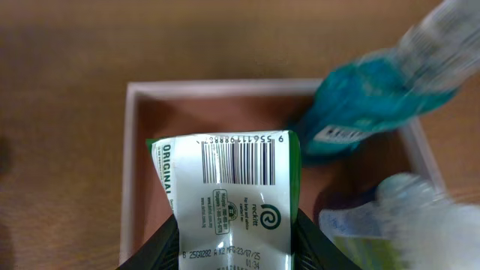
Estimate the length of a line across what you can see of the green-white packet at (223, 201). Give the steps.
True span ≈ 4.1 cm
Edge pixels: (170, 204), (298, 199)
Apparent span = √((298 − 170)² + (204 − 199)²) = 128 px
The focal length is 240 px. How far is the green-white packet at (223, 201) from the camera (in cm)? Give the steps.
Distance = focal length × true span / apparent span = 240 × 4.1 / 128 = 7.7 cm
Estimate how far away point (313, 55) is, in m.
0.301
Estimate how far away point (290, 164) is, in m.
0.078
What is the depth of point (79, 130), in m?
0.228
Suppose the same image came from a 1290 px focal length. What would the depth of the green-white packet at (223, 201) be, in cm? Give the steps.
Distance = focal length × true span / apparent span = 1290 × 4.1 / 128 = 41.3 cm
